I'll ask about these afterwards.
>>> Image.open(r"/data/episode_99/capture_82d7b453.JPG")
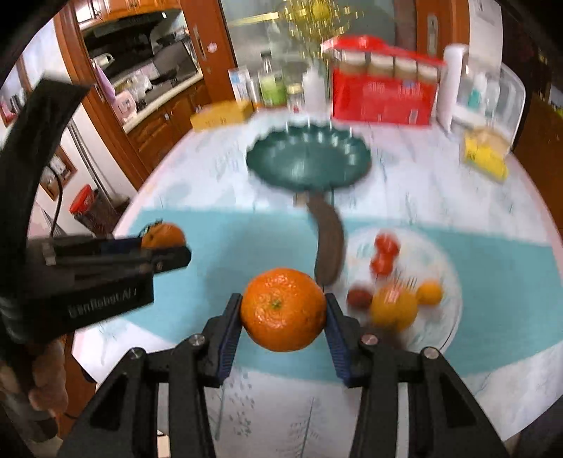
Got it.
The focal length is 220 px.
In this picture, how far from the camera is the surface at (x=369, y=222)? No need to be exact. 298 mm
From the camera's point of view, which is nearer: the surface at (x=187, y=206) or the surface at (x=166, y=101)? The surface at (x=187, y=206)
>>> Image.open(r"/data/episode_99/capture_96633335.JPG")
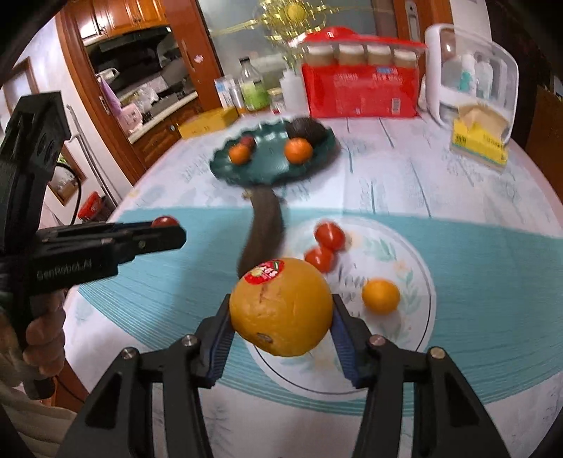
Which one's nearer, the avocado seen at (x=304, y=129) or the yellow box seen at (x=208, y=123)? The avocado
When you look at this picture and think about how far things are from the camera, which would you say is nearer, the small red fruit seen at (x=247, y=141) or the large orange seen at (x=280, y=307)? The large orange
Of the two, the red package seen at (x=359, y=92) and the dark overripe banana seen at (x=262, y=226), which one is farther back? The red package
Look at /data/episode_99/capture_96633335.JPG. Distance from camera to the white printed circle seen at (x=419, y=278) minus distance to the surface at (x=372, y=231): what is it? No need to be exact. -49 mm
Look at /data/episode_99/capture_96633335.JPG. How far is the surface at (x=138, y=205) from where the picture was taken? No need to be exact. 412 mm
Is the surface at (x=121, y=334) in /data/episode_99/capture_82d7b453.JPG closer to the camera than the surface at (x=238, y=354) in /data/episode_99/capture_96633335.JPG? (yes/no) No
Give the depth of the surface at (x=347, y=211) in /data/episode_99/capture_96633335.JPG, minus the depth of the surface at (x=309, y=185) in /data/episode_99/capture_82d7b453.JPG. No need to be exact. -64 mm
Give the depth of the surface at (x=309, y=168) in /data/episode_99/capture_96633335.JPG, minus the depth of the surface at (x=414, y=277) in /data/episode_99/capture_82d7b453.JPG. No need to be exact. 99 mm
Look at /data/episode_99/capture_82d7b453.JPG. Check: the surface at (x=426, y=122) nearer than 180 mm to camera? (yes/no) No
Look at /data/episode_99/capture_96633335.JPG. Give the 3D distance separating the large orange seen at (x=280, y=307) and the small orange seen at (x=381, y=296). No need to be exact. 116 mm
